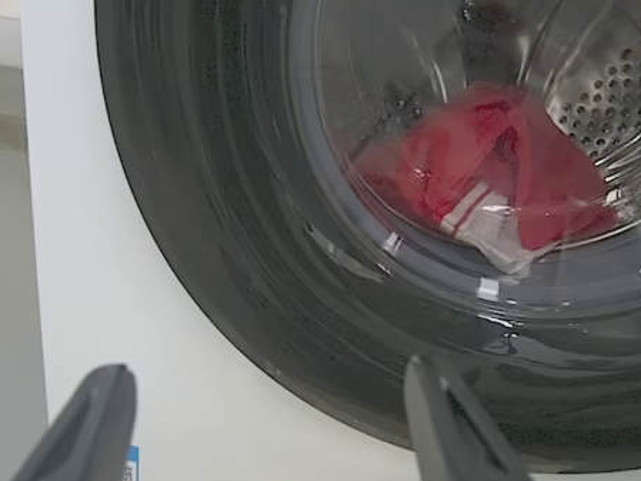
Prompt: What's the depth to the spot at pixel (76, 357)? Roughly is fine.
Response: 47 centimeters

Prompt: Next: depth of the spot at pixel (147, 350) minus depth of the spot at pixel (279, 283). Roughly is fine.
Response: 7 centimeters

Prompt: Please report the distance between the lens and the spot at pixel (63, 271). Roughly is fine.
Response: 44 centimeters

